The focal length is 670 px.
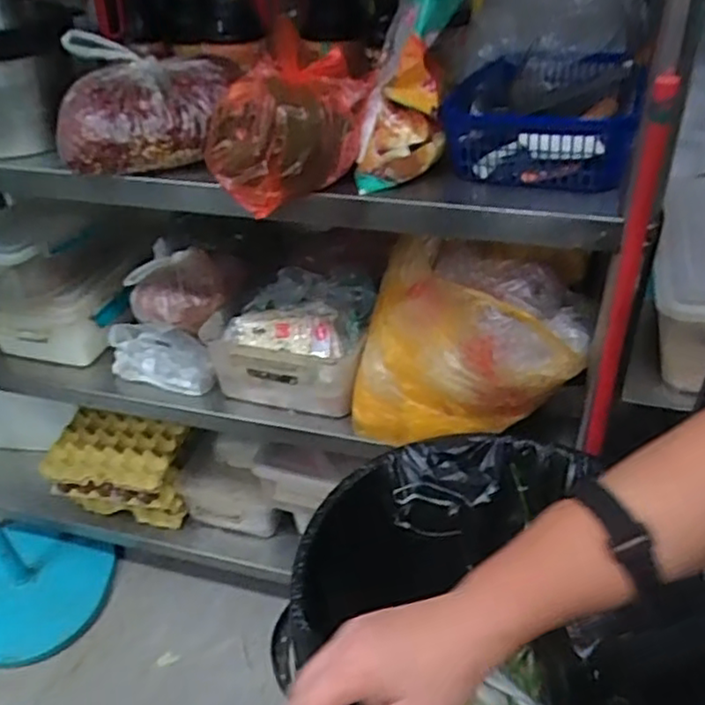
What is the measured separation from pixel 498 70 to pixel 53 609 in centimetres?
156.9

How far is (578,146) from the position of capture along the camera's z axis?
0.81m

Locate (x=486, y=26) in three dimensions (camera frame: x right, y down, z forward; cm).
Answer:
(20.3, -49.4, 101.7)

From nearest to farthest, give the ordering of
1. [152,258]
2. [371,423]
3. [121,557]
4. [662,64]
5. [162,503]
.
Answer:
[662,64]
[371,423]
[152,258]
[162,503]
[121,557]

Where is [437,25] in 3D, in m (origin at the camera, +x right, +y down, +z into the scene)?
(0.107, -0.409, 0.840)

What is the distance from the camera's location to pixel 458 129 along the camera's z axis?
2.899 ft

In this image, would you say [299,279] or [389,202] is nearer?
[389,202]

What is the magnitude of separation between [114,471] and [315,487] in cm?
48.8

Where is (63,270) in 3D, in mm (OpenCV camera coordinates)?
(-557, -157, 1292)

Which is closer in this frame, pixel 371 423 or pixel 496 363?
pixel 496 363

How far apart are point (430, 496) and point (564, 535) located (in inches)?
21.00

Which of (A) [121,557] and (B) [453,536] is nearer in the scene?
(B) [453,536]

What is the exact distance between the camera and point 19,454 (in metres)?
1.91

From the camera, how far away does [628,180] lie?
2.558ft

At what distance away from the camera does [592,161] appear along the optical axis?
2.708 feet

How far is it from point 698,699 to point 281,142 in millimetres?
861

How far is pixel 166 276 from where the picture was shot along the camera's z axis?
127.3 cm

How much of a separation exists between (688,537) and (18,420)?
185.5cm

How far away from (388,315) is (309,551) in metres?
0.43

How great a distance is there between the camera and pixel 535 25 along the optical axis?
3.281ft

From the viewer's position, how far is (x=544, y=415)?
1209mm

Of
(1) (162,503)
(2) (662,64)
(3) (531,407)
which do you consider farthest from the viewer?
(1) (162,503)

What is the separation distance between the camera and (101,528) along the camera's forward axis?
1642 mm
